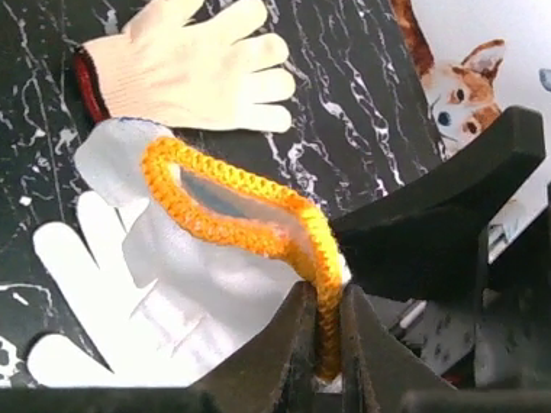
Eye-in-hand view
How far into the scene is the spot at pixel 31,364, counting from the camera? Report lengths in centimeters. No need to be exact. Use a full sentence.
From where the picture was taken, the spot at pixel 31,364 is about 37 cm away.
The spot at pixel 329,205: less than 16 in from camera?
nope
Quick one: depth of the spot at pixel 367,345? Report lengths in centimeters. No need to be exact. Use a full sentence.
The spot at pixel 367,345 lies at roughly 10 cm from the camera.
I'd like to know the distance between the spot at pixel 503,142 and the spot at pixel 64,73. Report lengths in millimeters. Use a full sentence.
The distance of the spot at pixel 503,142 from the spot at pixel 64,73 is about 354 mm.
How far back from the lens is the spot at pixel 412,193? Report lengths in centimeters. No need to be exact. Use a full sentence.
The camera is separated from the spot at pixel 412,193 by 19 cm.
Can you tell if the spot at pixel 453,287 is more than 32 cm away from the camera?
nope
